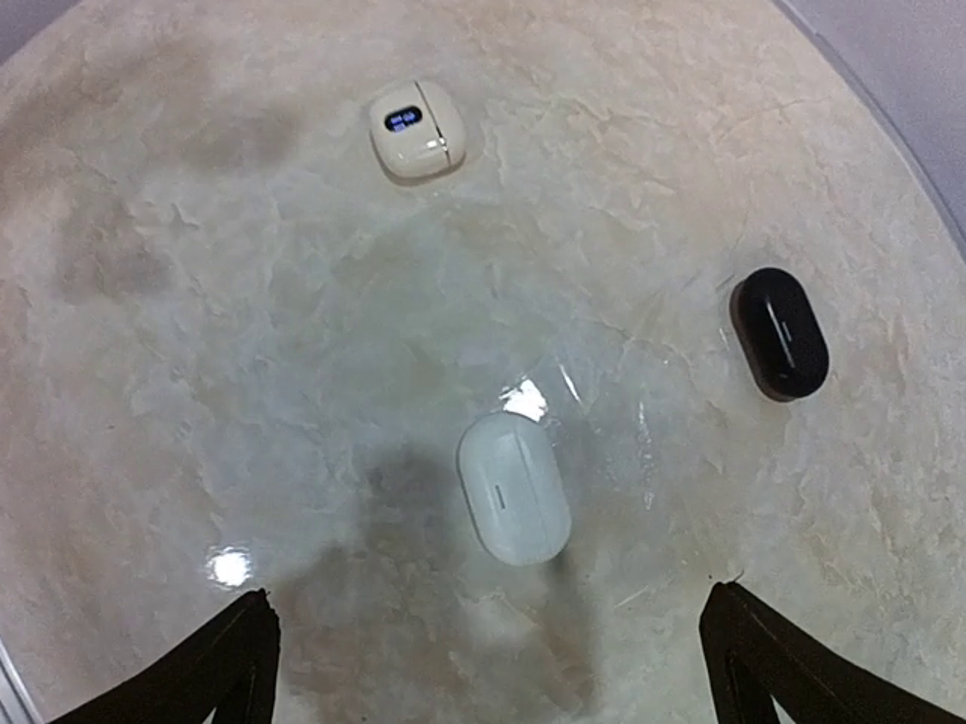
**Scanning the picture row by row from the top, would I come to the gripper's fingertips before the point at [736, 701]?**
yes

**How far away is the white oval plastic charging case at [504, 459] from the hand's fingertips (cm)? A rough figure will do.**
11

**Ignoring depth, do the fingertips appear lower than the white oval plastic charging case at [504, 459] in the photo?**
yes

